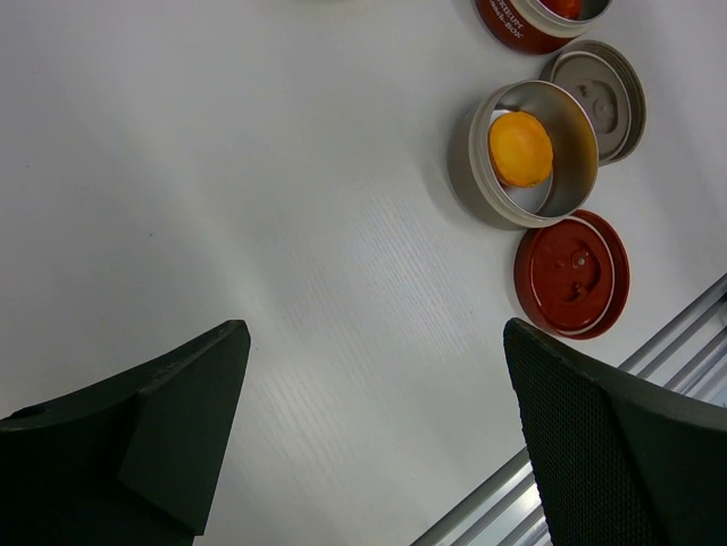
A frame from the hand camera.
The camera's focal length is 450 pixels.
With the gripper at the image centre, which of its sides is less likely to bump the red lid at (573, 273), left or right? Left
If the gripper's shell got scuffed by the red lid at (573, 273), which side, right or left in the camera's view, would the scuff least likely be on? Left
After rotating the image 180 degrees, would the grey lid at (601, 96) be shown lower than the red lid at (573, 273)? Yes
